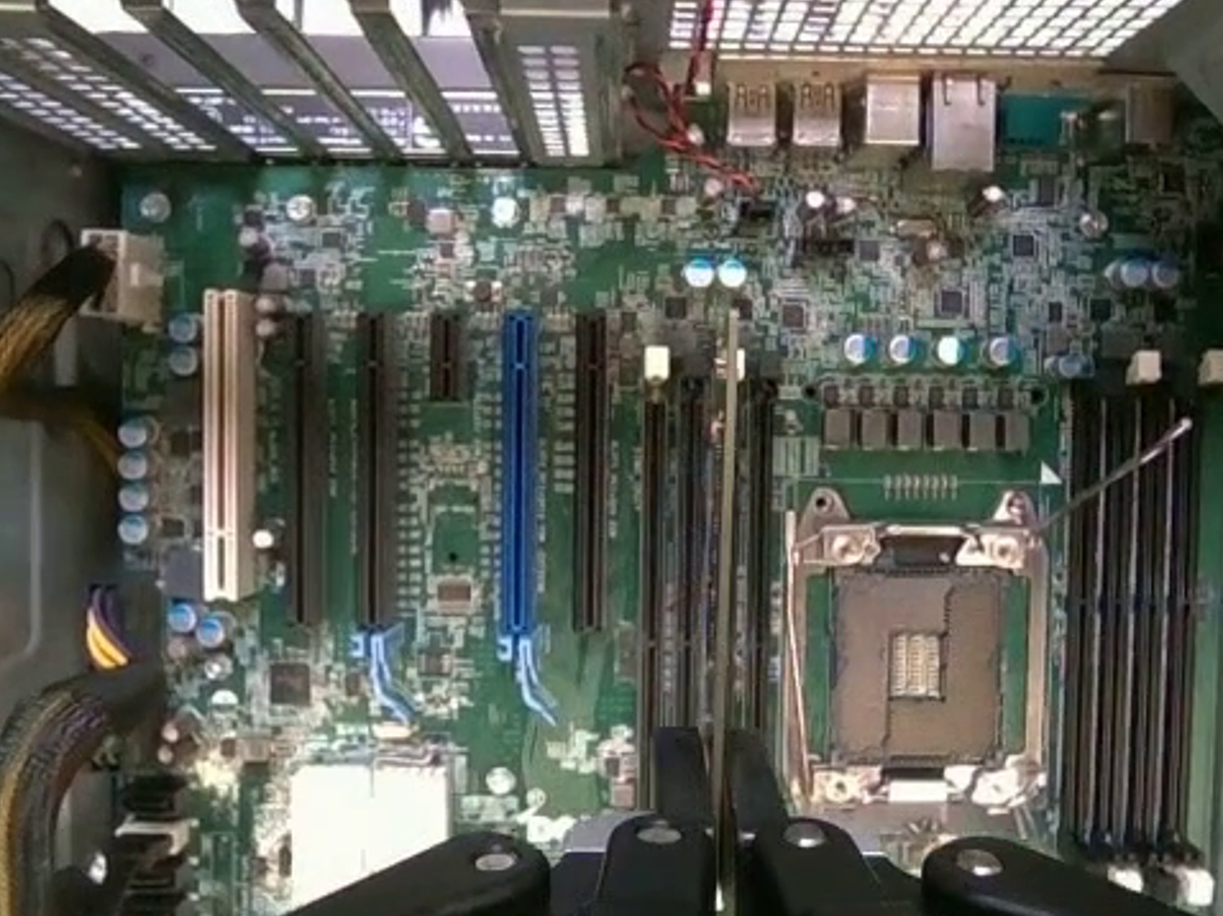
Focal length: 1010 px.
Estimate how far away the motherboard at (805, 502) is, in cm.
29.5
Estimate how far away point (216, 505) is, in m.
0.28
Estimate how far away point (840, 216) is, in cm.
28.5
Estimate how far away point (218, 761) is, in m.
0.29
